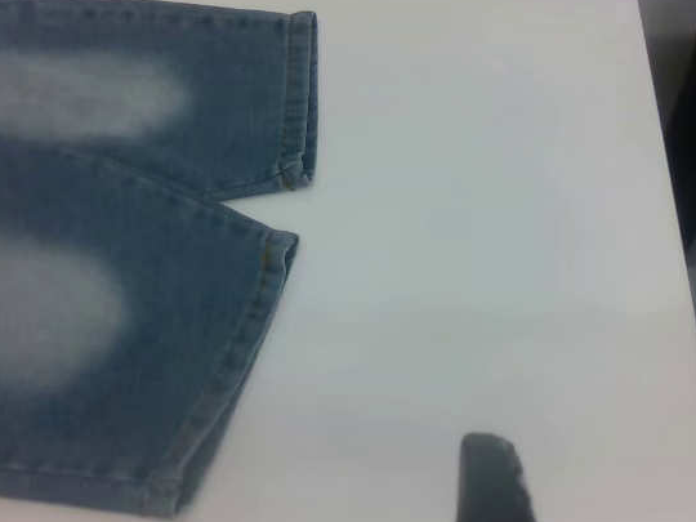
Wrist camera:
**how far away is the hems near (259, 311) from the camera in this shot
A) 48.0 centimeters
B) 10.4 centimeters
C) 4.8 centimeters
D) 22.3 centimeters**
A)

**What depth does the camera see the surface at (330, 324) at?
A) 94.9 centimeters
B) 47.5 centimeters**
B)

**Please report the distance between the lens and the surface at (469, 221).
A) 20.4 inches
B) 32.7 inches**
A)

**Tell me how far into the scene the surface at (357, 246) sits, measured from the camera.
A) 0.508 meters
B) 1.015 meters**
A)

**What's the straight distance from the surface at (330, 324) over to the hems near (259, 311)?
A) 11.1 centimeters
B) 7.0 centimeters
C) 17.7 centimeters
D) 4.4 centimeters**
D)

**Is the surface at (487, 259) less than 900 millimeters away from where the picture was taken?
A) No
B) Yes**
B)

